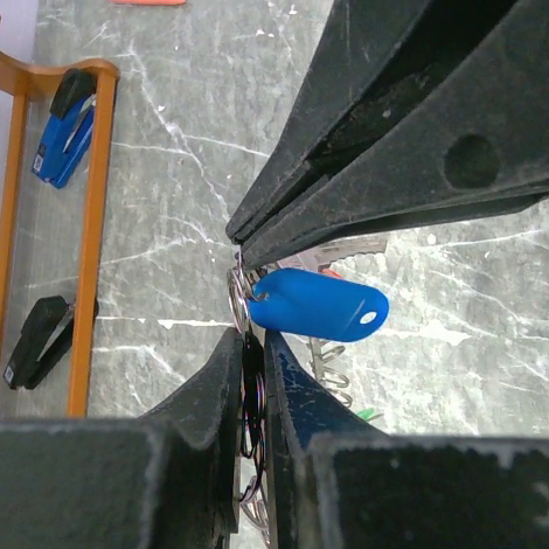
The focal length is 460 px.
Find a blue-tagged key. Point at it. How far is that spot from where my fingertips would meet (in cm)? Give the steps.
Where the fingertips would meet: pixel (264, 340), depth ≈ 14.9 cm
Blue-tagged key: pixel (304, 303), depth ≈ 13.4 cm
Forward = object depth − fingertip depth = 13.4 − 14.9 = -1.5 cm
Right of the fingertips ≈ 1.2 cm
Down from the fingertips ≈ -1.3 cm
Total distance = √(forward² + right² + down²) = √((-1.5)² + 1.2² + (-1.3)²) = 2.3 cm
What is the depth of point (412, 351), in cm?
40.3
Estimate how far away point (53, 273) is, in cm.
61.5
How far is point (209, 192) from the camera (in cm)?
51.6
